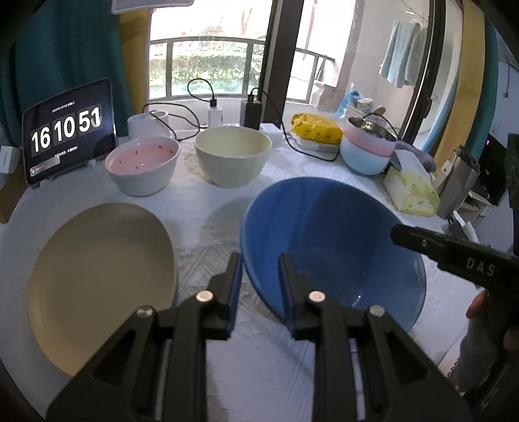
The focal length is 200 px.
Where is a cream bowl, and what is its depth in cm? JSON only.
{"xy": [227, 164], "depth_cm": 25.5}
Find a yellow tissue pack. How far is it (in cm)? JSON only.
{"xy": [316, 128], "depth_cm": 41.5}
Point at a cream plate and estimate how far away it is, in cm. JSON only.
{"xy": [109, 261], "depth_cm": 17.3}
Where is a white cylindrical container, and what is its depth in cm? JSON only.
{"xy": [143, 125], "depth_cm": 32.5}
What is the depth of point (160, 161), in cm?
30.3
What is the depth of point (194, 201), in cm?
27.4
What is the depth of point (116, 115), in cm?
32.5
